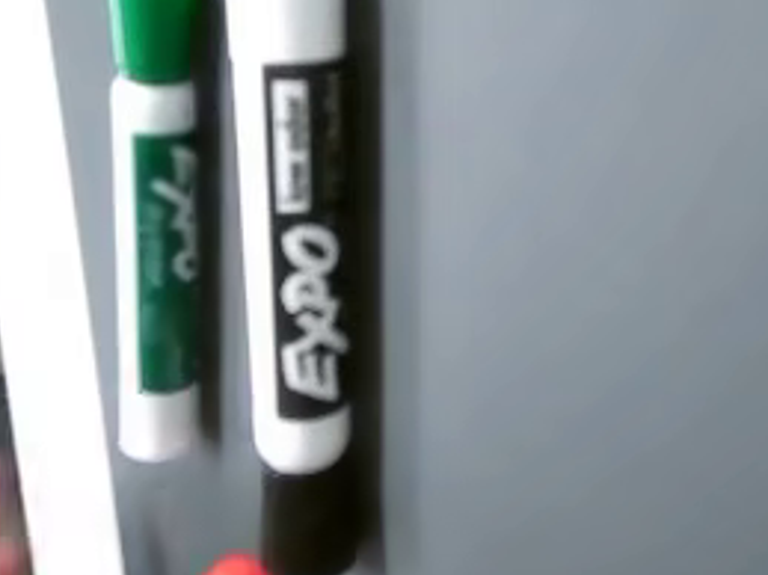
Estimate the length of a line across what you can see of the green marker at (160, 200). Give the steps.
Real size ≈ 1.8 cm
Opposite edges: (114, 200), (197, 200)
Size in the image = 197 - 114 = 83 px
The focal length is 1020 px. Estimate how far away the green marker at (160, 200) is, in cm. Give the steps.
Distance from the camera = focal length · real size / size in the image = 1020 · 1.8 / 83 = 22.1 cm
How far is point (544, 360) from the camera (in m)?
0.146
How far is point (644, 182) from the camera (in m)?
0.124
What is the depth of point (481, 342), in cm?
15.7
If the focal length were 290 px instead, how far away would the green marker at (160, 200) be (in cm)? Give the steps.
Distance from the camera = focal length · real size / size in the image = 290 · 1.8 / 83 = 6.3 cm
